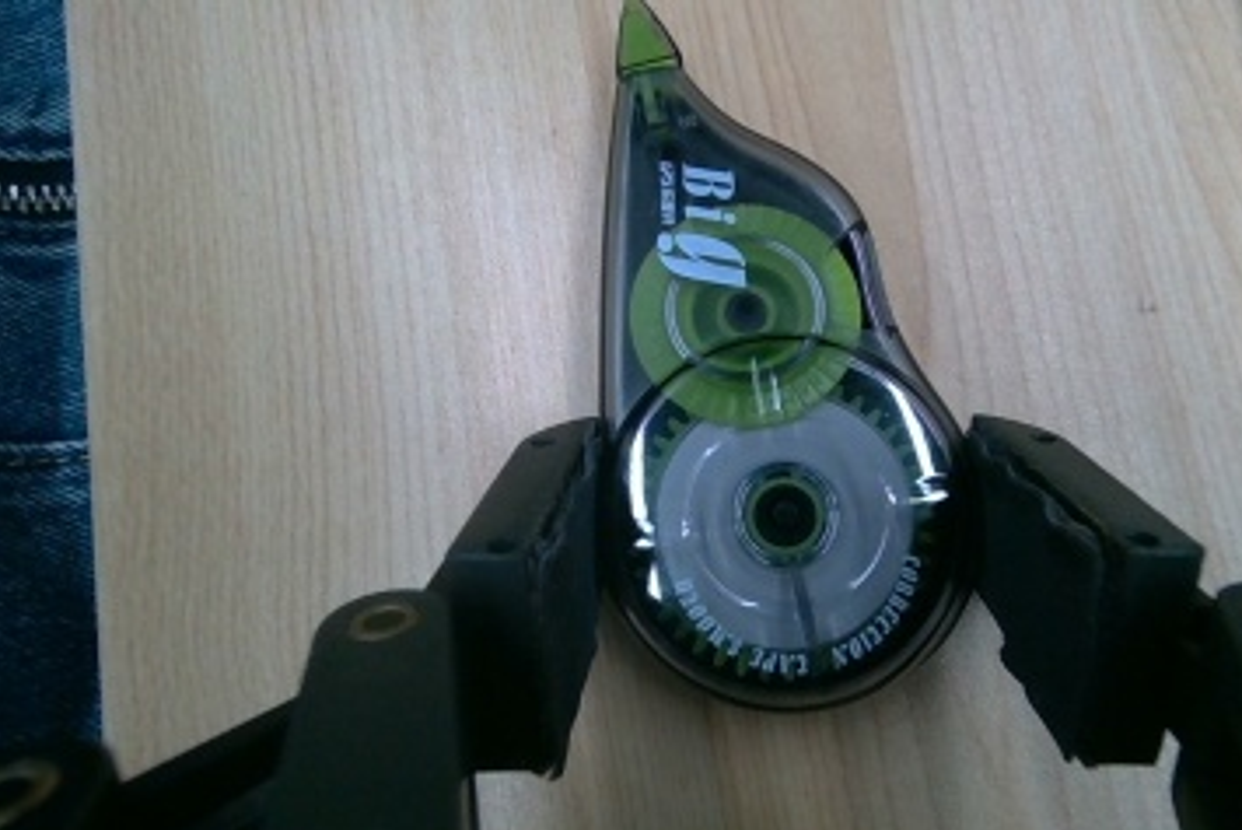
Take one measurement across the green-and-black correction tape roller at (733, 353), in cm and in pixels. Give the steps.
True size ≈ 3.5 cm
Endpoints: (606, 356), (903, 350)
Apparent size = √((903 - 606)² + (356 - 350)²) = 297 px
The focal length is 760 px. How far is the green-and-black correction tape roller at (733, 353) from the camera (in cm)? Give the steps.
Depth = focal length · true size / apparent size = 760 · 3.5 / 297 = 9.0 cm
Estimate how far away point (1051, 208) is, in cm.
11.7
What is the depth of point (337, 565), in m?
0.108
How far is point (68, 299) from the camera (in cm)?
12.6
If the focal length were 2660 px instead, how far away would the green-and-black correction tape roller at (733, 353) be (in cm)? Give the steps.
Depth = focal length · true size / apparent size = 2660 · 3.5 / 297 = 31.3 cm
